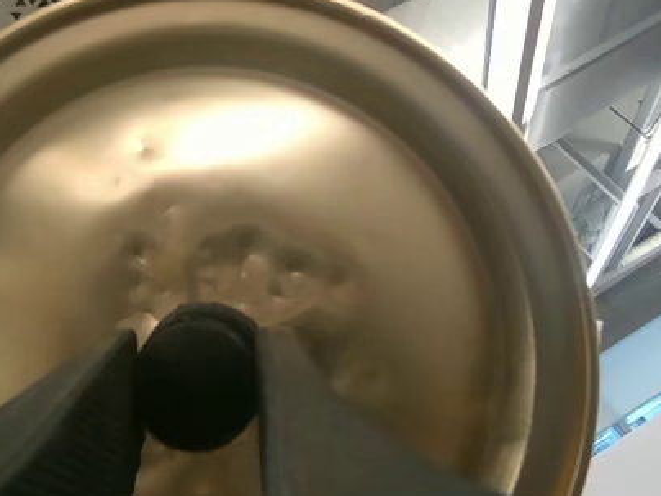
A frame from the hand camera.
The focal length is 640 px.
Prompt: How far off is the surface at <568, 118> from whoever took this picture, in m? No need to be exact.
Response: 3.66 meters or so.

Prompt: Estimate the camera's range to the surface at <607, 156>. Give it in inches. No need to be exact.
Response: 180 inches from the camera.

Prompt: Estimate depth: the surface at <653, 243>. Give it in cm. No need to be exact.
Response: It's roughly 521 centimeters from the lens.

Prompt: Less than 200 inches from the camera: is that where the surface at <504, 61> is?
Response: Yes.

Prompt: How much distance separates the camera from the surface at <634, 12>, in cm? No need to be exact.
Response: Maybe 317 centimeters.

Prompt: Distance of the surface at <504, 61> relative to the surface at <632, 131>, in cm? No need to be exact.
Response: That's roughly 234 centimeters.

